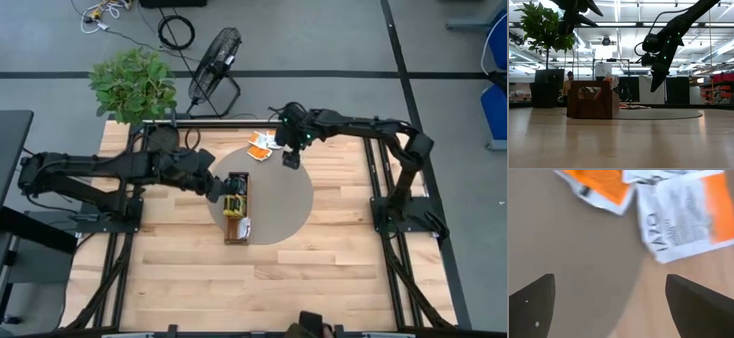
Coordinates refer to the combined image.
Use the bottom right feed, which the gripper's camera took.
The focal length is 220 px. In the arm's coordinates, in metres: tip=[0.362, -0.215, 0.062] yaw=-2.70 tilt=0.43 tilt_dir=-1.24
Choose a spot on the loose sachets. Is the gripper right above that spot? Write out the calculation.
Loose sachets: at (648, 172)
Where the gripper would land: (600, 275)
Gap right in the image ~ 0.036 m
Gap up in the image ~ 0.080 m
Image right, in the arm's axes = (cos(yaw), sin(yaw)) = (cos(-2.70), sin(-2.70)) = (-0.904, -0.427)
Image up, in the arm's axes = (-sin(yaw), cos(yaw)) = (0.427, -0.904)
Move = gap right * image right + gap up * image up = 0.036 * (-0.904, -0.427) + 0.080 * (0.427, -0.904) = (0.002, -0.088) m
Target = tip + move = (0.362, -0.215) + (0.002, -0.088) = (0.364, -0.303) m
Length of the move = sqrt(0.002**2 + (-0.088)**2) = 0.088 m
Lined up (within 0.02 m)? 0.088 >= 0.02, so no
